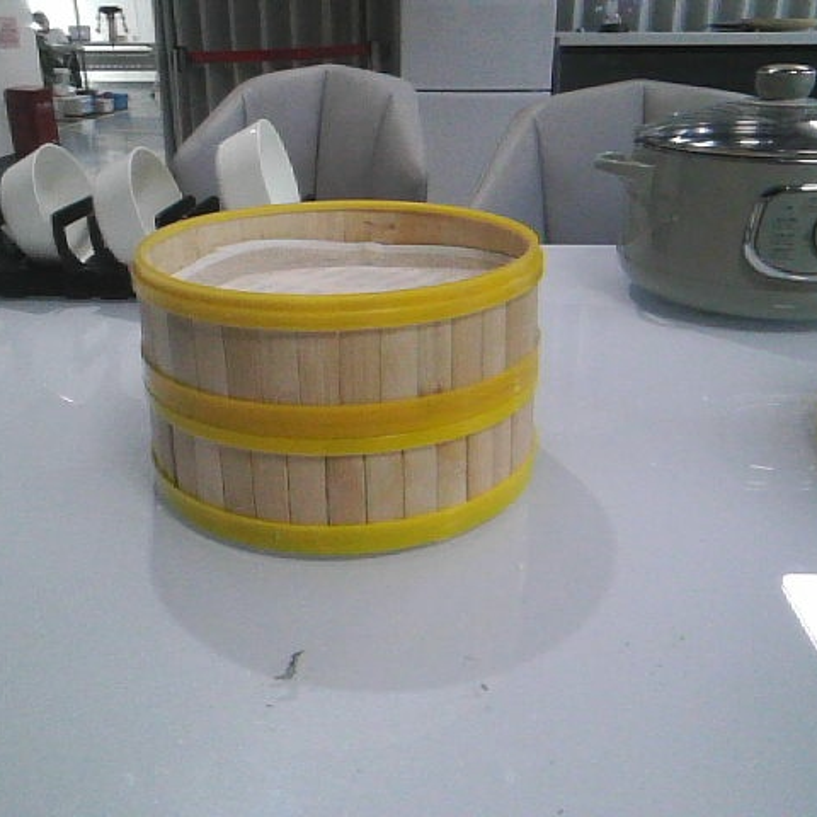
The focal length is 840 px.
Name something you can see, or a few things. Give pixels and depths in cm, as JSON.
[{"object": "white paper liner", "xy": [285, 264], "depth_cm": 54.1}, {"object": "glass pot lid", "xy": [783, 116], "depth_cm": 69.8}, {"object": "grey electric cooking pot", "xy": [710, 235], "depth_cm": 66.5}]
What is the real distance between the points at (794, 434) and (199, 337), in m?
0.36
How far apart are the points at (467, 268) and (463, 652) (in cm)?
26.0
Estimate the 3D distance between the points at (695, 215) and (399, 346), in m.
0.40
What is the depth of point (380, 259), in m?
0.55
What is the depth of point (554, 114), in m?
1.10
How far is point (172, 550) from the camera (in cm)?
41.4
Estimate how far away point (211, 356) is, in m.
0.38
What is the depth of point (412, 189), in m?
1.42
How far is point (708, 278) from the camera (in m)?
0.67
